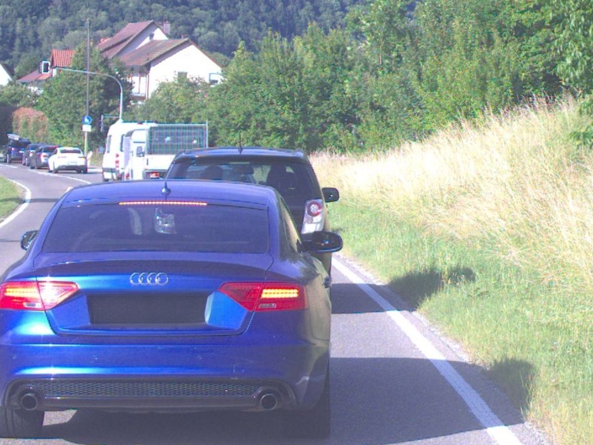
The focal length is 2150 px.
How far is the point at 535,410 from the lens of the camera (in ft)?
42.8

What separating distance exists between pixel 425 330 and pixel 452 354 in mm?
2133

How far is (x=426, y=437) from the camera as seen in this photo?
38.9 feet

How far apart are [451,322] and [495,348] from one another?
3.35 m

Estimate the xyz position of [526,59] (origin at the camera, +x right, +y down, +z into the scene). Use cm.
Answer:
(615, -434, 5725)

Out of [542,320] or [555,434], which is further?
[542,320]

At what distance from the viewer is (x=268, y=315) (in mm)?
10593

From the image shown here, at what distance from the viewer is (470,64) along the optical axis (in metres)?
58.4

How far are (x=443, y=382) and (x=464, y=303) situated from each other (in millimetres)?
5630

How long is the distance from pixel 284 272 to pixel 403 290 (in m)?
13.9

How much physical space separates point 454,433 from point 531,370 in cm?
283

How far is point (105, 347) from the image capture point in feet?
34.7

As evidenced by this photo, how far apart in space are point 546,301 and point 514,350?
4.22 meters

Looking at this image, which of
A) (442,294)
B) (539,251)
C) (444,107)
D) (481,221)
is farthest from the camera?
(444,107)

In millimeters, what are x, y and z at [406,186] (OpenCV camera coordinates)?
(2502, -813, 48718)

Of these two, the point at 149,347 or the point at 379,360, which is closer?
the point at 149,347

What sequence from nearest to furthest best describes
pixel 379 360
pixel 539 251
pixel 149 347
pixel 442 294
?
pixel 149 347 < pixel 379 360 < pixel 442 294 < pixel 539 251

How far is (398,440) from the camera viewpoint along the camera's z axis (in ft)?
38.2

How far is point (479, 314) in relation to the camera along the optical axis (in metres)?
18.7

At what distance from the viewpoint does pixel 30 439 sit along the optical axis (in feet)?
36.7

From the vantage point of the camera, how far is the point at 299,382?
1058cm

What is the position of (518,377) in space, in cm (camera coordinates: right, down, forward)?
(152, 106, 1472)

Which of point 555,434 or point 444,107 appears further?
point 444,107
